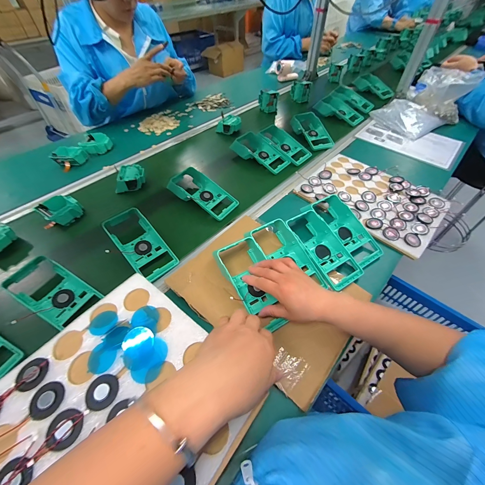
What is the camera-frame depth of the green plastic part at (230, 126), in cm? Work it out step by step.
Edges: (216, 126), (241, 126)
Actual span across the line of sight ≈ 9.1 cm
Span in pixels = 241 − 216 = 25 px
Focal length ≈ 240 px
Distance = focal length × actual span ÷ span in pixels = 240 × 9.1 ÷ 25 = 87.4 cm
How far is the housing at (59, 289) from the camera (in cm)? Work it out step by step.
Edges: (1, 284), (103, 296)
Actual span across the line of sight ≈ 18.8 cm
Span in pixels = √((103 − 1)² + (296 − 284)²) = 103 px
Distance = focal length × actual span ÷ span in pixels = 240 × 18.8 ÷ 103 = 43.8 cm
